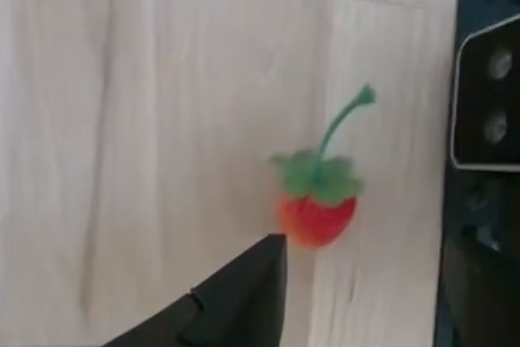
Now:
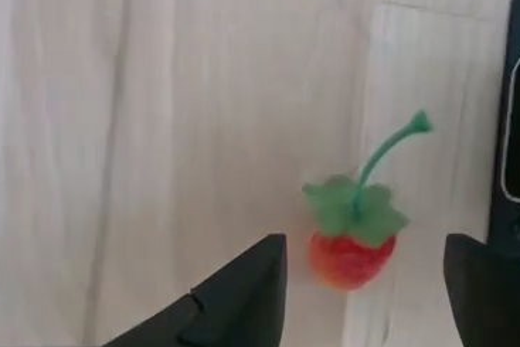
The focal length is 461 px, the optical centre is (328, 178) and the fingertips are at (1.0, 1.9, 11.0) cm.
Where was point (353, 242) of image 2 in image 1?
[316, 202]
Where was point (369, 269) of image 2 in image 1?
[333, 229]
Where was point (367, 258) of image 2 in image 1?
[330, 218]
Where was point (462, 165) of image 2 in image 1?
[417, 141]
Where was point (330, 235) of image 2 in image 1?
[295, 197]
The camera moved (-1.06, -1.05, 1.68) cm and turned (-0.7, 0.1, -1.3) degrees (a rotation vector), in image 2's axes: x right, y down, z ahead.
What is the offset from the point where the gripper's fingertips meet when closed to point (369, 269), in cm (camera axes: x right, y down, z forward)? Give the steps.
Same point in image 1: (333, 229)
Lens distortion: small
Corrected for the turn = (333, 229) rotated by (0.7, -0.1, 1.3) degrees = (331, 223)
Shift in y = 223 - 269 = -46 px
Pixels from centre = 223 - 178 = 45 px
Depth = (focal length × move down - pixels from centre × move ahead) / shift = (461 × (-1.05) - 45 × 1.68) / (-46) = (-484.05 - 75.6) / (-46) = -559.65 / (-46) = 12.2 cm
Right of the camera = (x - centre x) × depth / focal length = (369 - 328) × 12.2 / 461 = 1.1 cm
Down from the camera = (y - centre y) × depth / focal length = (269 - 178) × 12.2 / 461 = 2.4 cm
From the fingertips = (right, down, depth) - fingertips = (1.1, 2.4, 12.2) - (1.0, 1.9, 11.0) = (0.1, 0.5, 1.2) cm
Between the fingers? maybe
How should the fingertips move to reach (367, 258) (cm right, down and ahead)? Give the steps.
Same point in image 1: (330, 218)
Lens distortion: small
Corrected for the turn = (330, 218) rotated by (0.7, -0.1, 1.3) degrees = (328, 212)
Shift in y = 212 - 258 = -46 px
Pixels from centre = 212 - 178 = 34 px
Depth = (focal length × move down - pixels from centre × move ahead) / shift = (461 × (-1.05) - 34 × 1.68) / (-46) = (-484.05 - 57.12) / (-46) = -541.17 / (-46) = 11.8 cm
Right of the camera = (x - centre x) × depth / focal length = (367 - 328) × 11.8 / 461 = 1.0 cm
Down from the camera = (y - centre y) × depth / focal length = (258 - 178) × 11.8 / 461 = 2.0 cm
From the fingertips = (right, down, depth) - fingertips = (1.0, 2.0, 11.8) - (1.0, 1.9, 11.0) = (0.0, 0.1, 0.8) cm
Between the fingers? maybe
